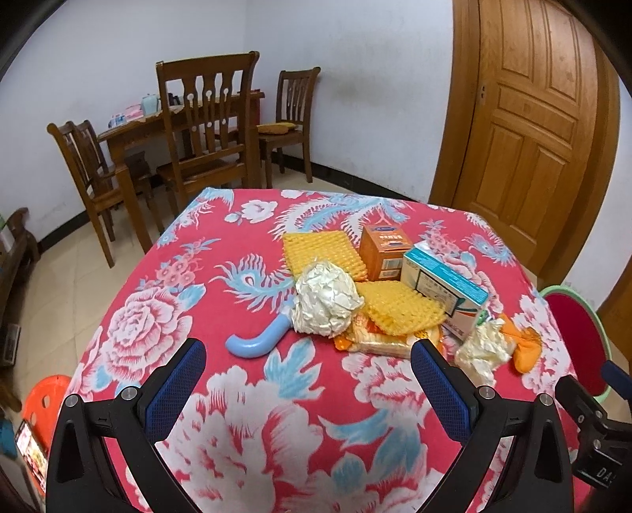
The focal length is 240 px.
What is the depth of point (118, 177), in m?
0.749
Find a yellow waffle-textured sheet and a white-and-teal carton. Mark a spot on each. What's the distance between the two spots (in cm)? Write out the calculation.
Yellow waffle-textured sheet: at (301, 248), depth ≈ 26.8 cm
White-and-teal carton: at (426, 275), depth ≈ 19.8 cm
Difference across the image ≈ 11.6 cm
Depth difference = 26.8 − 19.8 = 7.0 cm
Distance = √(difference across the image² + depth difference²) = √(11.6² + 7.0²) = 13.5 cm
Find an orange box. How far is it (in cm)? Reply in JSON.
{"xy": [385, 244], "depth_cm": 23.3}
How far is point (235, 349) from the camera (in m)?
0.182
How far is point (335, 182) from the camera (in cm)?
179.6
